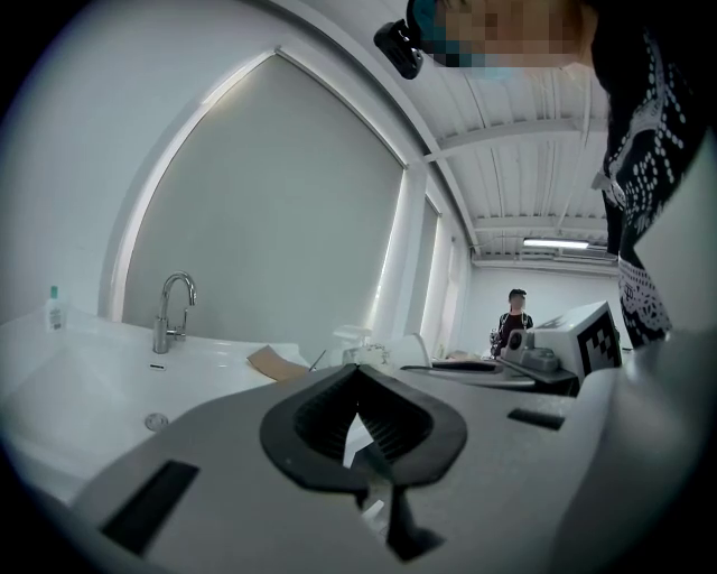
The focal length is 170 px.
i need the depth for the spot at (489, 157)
about 1.38m

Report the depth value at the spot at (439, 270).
about 2.23m

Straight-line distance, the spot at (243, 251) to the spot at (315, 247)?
about 0.39m

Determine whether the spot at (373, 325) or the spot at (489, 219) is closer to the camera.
the spot at (373, 325)

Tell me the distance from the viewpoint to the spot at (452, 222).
about 2.39m

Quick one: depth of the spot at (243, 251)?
about 0.68m

